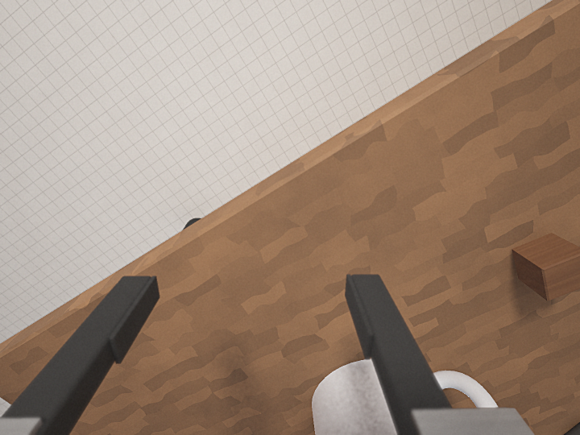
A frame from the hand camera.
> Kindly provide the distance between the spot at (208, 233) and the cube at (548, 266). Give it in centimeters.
Around 18.7 cm, point to point.
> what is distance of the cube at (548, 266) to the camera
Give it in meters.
It's about 0.167 m away.
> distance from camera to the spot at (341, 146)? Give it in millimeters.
It's 161 mm away.
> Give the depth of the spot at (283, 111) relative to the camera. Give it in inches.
It's roughly 36.8 in from the lens.
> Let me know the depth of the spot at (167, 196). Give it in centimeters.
That's 101.8 cm.
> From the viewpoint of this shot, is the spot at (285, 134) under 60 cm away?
no
